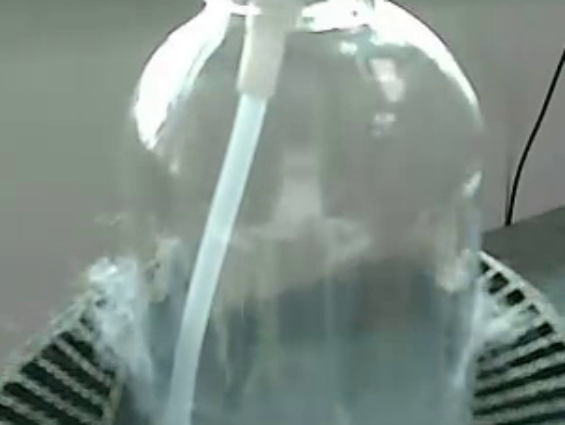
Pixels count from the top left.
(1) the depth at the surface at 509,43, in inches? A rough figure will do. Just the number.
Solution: 27
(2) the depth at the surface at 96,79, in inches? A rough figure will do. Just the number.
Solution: 19
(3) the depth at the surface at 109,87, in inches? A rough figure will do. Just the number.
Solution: 20
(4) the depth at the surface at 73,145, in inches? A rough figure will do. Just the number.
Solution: 19
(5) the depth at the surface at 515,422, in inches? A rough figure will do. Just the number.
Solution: 4
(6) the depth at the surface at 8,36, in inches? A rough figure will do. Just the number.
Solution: 18
